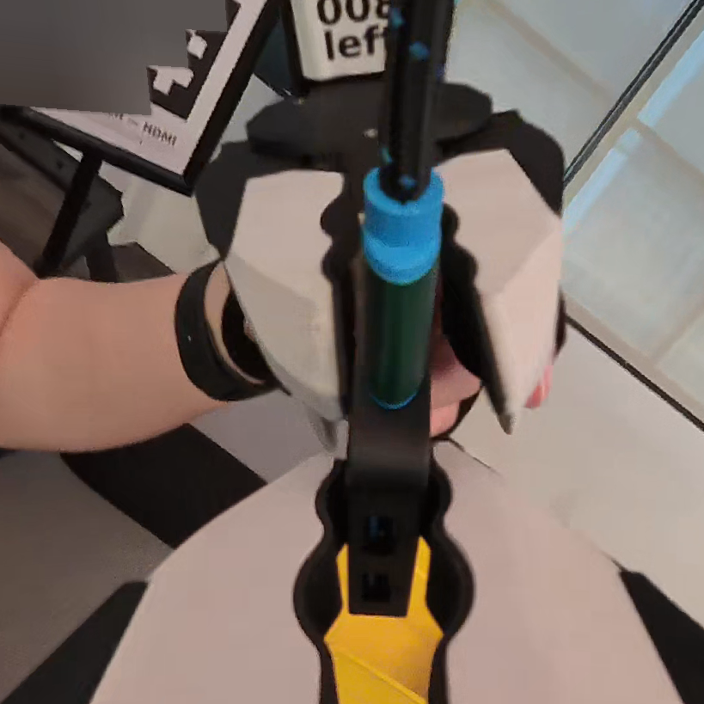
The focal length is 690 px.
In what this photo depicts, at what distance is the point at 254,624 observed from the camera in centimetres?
8.2

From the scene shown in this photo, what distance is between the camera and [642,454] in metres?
2.94

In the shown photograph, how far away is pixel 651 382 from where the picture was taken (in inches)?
114.31

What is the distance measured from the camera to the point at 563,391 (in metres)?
2.96
